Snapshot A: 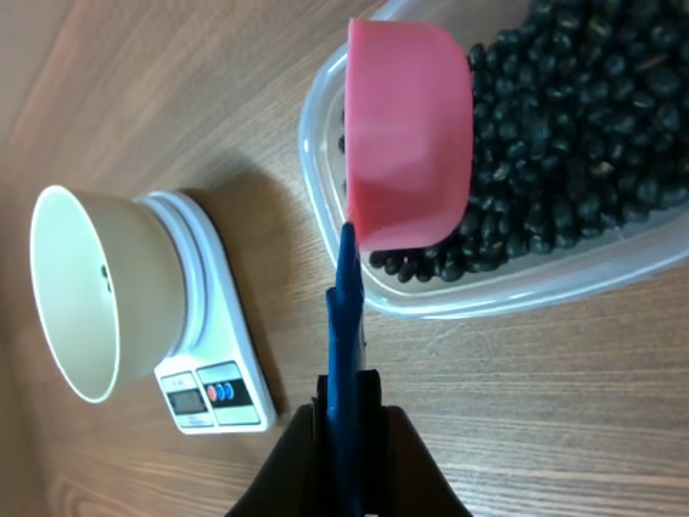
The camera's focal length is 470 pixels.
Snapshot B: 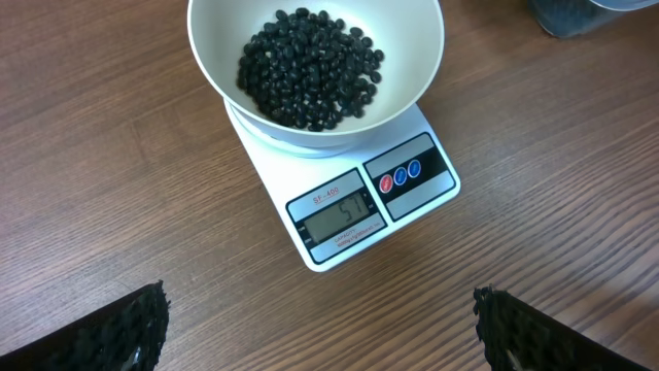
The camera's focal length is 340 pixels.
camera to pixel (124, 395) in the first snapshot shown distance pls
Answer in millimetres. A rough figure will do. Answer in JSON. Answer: {"estimate_mm": 586}
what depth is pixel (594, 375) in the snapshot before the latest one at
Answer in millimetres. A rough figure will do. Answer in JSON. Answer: {"estimate_mm": 213}
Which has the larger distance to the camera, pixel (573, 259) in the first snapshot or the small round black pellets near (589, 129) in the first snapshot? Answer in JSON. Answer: {"estimate": "small round black pellets near (589, 129) in the first snapshot"}
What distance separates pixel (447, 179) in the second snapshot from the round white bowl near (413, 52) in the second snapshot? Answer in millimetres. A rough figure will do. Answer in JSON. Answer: {"estimate_mm": 110}
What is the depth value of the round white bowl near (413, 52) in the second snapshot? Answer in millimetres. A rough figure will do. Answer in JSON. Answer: {"estimate_mm": 252}
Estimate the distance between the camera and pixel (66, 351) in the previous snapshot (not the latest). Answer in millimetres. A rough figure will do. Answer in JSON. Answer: {"estimate_mm": 407}
